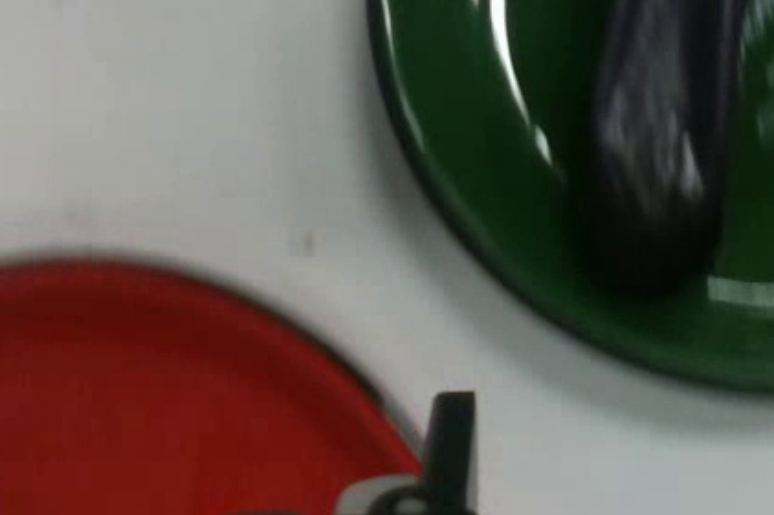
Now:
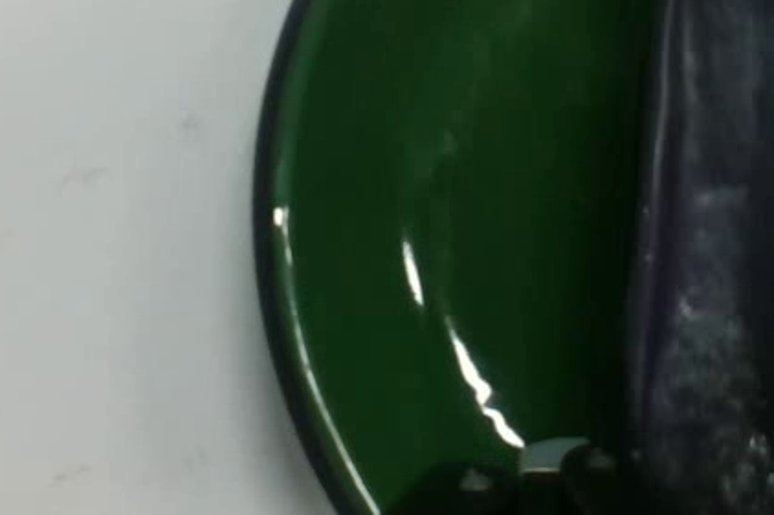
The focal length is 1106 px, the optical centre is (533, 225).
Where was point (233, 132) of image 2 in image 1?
out of view
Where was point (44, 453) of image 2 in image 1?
[213, 165]
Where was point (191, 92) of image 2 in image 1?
out of view
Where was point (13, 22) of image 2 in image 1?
out of view
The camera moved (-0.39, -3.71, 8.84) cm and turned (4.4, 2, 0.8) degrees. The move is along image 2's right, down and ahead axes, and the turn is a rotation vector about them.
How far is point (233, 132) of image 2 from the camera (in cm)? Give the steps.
In image 1: out of view, so can't triangulate
Depth by eye ≈ 23.2 cm
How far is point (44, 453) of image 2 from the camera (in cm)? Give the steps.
In image 1: (213, 165)
Lens distortion: small
With the camera's turn undone = (213, 165) rotated by (-4.4, -2, -0.8) degrees = (171, 255)
Shift in y = 255 - 453 = -198 px
Pixels from centre = 255 - 225 = 30 px
Depth = (focal length * move down - pixels from centre * move ahead) / shift = (1106 * (-3.71) - 30 * 8.84) / (-198) = (-4103.26 - 265.2) / (-198) = -4368.46 / (-198) = 22.1 cm
